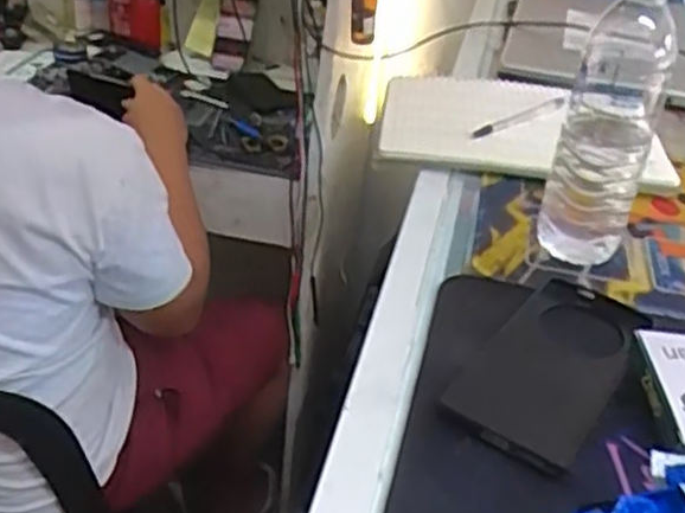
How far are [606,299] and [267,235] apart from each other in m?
0.769

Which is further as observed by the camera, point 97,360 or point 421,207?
point 97,360

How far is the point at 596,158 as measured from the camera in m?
0.592

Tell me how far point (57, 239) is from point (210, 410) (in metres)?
0.364

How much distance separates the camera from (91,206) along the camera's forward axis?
88.3cm

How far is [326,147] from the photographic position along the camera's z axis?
1.264m

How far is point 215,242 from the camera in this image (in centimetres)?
131.4

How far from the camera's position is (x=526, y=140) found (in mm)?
802

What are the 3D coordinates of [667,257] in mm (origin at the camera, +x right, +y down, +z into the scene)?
(243, 1, 630)

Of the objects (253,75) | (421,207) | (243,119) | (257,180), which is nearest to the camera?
(421,207)

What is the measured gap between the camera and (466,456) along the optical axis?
0.445 meters

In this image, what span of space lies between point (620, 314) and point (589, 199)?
0.084 m

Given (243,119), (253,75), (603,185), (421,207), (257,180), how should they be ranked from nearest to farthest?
1. (603,185)
2. (421,207)
3. (257,180)
4. (243,119)
5. (253,75)

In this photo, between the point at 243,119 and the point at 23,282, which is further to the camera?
the point at 243,119

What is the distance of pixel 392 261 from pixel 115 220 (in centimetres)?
43.4

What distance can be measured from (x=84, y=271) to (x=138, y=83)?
1.385 ft

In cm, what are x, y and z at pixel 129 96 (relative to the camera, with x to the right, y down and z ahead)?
(-31.3, -23.6, 126.2)

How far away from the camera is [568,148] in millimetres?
599

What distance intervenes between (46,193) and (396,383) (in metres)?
0.517

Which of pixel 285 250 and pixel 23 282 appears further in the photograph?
pixel 285 250

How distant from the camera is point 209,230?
4.252 ft

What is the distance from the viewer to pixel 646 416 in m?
0.469

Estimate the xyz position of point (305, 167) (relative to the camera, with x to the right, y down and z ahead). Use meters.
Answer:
(-0.054, -0.129, 1.233)
